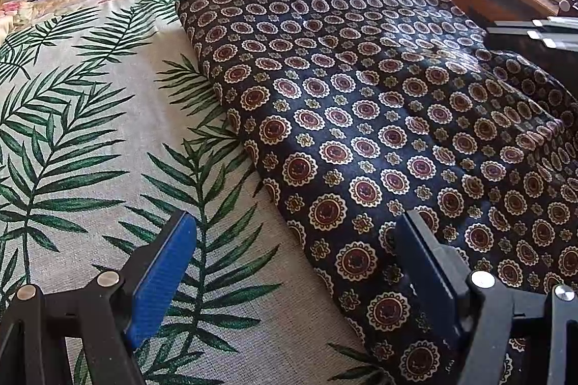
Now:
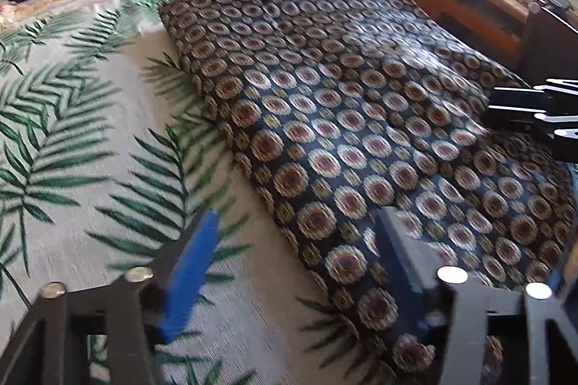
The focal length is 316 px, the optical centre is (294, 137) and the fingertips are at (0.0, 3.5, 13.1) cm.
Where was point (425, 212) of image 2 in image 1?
[473, 246]
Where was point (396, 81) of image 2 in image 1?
[439, 89]
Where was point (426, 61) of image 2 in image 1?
[469, 65]
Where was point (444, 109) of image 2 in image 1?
[491, 122]
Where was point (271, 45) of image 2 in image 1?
[301, 46]
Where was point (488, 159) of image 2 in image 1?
[537, 181]
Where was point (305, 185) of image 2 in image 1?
[342, 218]
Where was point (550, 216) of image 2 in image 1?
out of view
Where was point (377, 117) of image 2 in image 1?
[420, 132]
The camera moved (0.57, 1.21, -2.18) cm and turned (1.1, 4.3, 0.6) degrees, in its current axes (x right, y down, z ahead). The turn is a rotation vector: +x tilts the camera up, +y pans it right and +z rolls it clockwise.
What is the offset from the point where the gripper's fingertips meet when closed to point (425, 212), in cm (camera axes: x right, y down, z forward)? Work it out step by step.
Match in image 1: (473, 246)
Lens distortion: too large to triangulate
Estimated depth ≈ 14.6 cm
Right of the camera ≈ 6.6 cm
Down from the camera ≈ 3.8 cm
From the fingertips = (right, down, depth) − fingertips = (6.6, 3.8, 14.6) − (0.0, 3.5, 13.1) = (6.6, 0.3, 1.5) cm
If I closed now, would that point be between the fingertips? no
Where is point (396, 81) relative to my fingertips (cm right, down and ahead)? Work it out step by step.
Match in image 1: (439, 89)
Lens distortion: too large to triangulate
Estimated depth ≈ 21.2 cm
Right of the camera ≈ 7.2 cm
Down from the camera ≈ -4.0 cm
From the fingertips = (right, down, depth) − fingertips = (7.2, -4.0, 21.2) − (0.0, 3.5, 13.1) = (7.2, -7.5, 8.1) cm
If I closed now, would that point be between the fingertips? no
